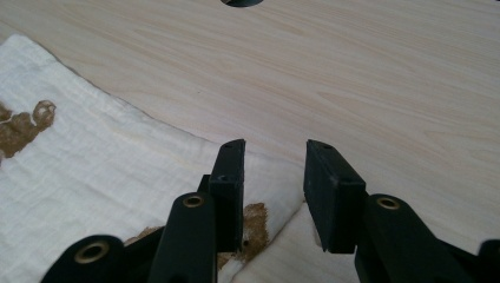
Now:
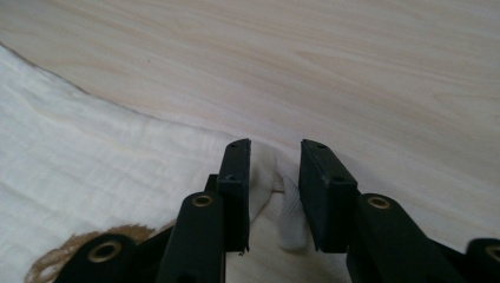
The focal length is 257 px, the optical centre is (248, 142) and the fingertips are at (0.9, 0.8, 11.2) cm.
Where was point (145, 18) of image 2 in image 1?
[195, 57]
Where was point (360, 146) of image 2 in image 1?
[367, 168]
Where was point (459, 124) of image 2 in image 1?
[443, 155]
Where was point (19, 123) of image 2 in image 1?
[99, 138]
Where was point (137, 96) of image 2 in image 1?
[191, 121]
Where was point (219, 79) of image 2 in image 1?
[257, 111]
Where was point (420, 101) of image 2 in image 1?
[413, 136]
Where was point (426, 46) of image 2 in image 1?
[418, 93]
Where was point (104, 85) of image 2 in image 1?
[166, 112]
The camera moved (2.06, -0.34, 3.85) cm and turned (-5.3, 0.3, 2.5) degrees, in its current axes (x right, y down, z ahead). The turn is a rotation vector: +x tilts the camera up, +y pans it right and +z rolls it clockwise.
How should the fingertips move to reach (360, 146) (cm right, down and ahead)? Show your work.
Same point in image 1: (367, 168)
Lens distortion: small
With the camera's turn undone = (367, 168) rotated by (5.3, -0.3, -2.5) degrees = (365, 139)
Parallax in y = 139 - 146 = -7 px, too small to triangulate
Estimated depth: about 11.9 cm
Right of the camera = (x - centre x) * depth / focal length = (360 - 248) * 11.9 / 257 = 5.2 cm
Down from the camera = (y - centre y) * depth / focal length = (146 - 142) * 11.9 / 257 = 0.2 cm
Offset = (right, down, depth) - fingertips = (5.2, 0.2, 11.9) - (0.9, 0.8, 11.2) = (4.3, -0.6, 0.7) cm
Between the fingers? maybe
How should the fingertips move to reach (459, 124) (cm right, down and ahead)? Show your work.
Same point in image 1: (443, 155)
Lens distortion: small
With the camera's turn undone = (443, 155) rotated by (5.3, -0.3, -2.5) degrees = (441, 123)
Parallax in x = 441 - 459 = -18 px
Pixels from centre = 441 - 248 = 193 px
Depth = (focal length * move right - pixels from centre * move ahead) / parallax = (257 * 2.06 - 193 * 3.85) / (-18) = (529.42 - 743.05) / (-18) = -213.63 / (-18) = 11.9 cm
Right of the camera = (x - centre x) * depth / focal length = (459 - 248) * 11.9 / 257 = 9.8 cm
Down from the camera = (y - centre y) * depth / focal length = (124 - 142) * 11.9 / 257 = -0.8 cm
Offset = (right, down, depth) - fingertips = (9.8, -0.8, 11.9) - (0.9, 0.8, 11.2) = (8.9, -1.6, 0.7) cm
Between the fingers? no
